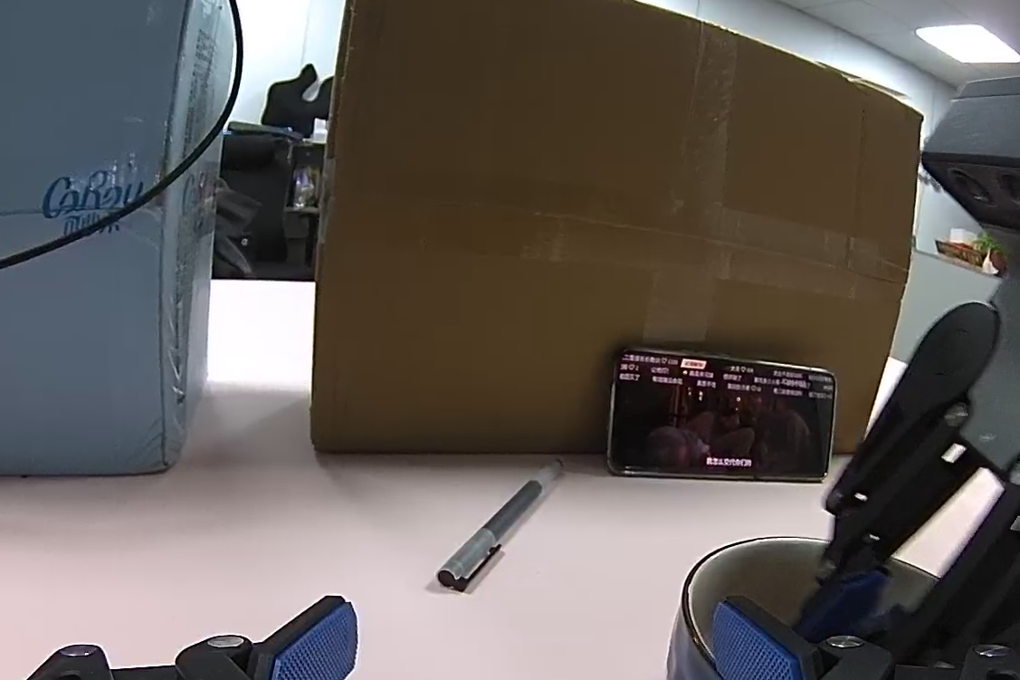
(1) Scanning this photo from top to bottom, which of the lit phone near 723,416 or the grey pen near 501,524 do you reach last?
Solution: The grey pen
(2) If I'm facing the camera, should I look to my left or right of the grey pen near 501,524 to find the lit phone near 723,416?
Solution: Left
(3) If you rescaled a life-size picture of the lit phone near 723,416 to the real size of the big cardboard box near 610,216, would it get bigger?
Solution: Yes
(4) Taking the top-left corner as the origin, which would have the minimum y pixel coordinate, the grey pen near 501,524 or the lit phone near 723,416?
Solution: The lit phone
